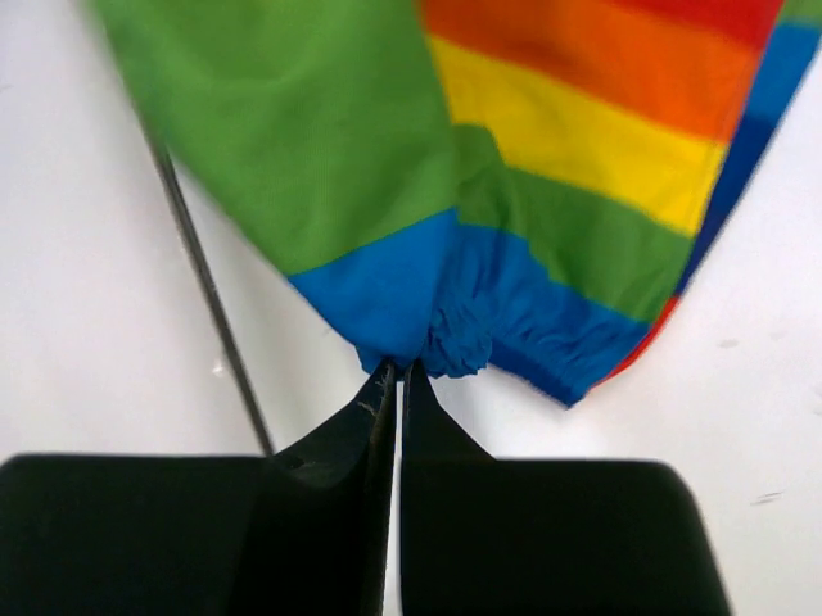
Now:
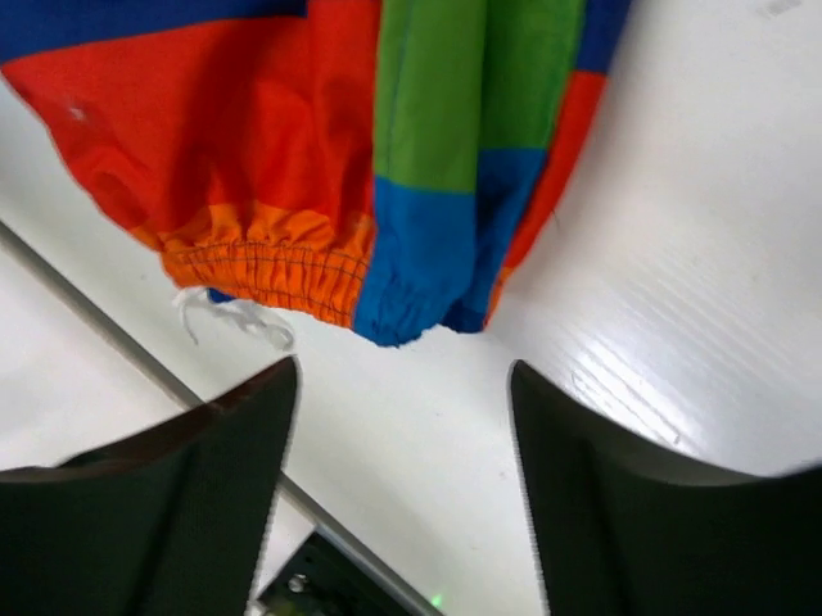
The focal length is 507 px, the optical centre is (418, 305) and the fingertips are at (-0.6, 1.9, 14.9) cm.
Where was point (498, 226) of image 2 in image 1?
[607, 353]
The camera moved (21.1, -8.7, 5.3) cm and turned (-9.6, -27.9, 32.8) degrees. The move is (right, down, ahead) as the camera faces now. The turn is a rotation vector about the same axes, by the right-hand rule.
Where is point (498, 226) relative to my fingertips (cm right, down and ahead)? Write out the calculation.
Match in image 1: (607, 353)
Lens distortion: small
With the camera's turn undone = (607, 353) rotated by (9.6, 27.9, -32.8) degrees = (944, 25)
Disparity in x = 944 - 498 = 446 px
Pixels from centre = 944 - 418 = 526 px
Depth = (focal length * move right - pixels from centre * move ahead) / disparity = (507 * 21.1 - 526 * 5.3) / 446 = (10697.7 - 2787.8) / 446 = 7909.9 / 446 = 17.7 cm
Right of the camera = (x - centre x) * depth / focal length = (498 - 418) * 17.7 / 507 = 2.8 cm
Down from the camera = (y - centre y) * depth / focal length = (226 - 305) * 17.7 / 507 = -2.8 cm
From the fingertips = (right, down, depth) - fingertips = (2.8, -2.8, 17.7) - (-0.6, 1.9, 14.9) = (3.4, -4.7, 2.8) cm
Between the fingers? no
